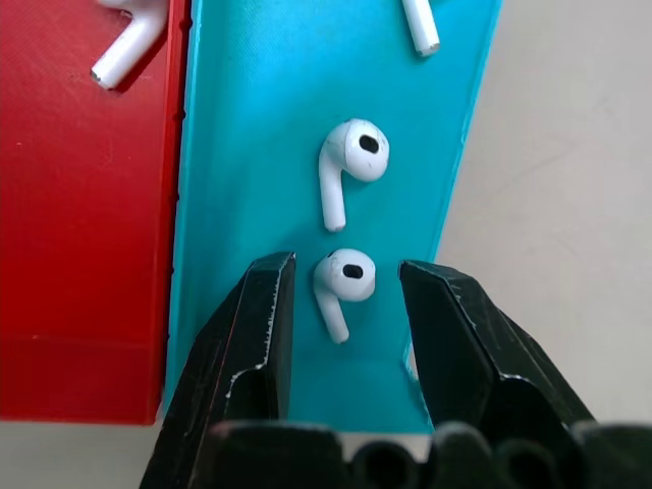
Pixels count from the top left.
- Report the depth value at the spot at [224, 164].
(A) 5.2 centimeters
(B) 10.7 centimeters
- B
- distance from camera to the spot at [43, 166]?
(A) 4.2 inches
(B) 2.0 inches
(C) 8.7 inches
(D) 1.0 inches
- A
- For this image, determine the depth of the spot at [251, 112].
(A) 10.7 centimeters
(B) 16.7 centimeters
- A
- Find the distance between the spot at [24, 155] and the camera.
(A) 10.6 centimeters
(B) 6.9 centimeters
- A
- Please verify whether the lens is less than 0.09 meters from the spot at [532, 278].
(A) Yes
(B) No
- B
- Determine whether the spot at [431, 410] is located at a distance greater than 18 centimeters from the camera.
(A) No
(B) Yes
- A
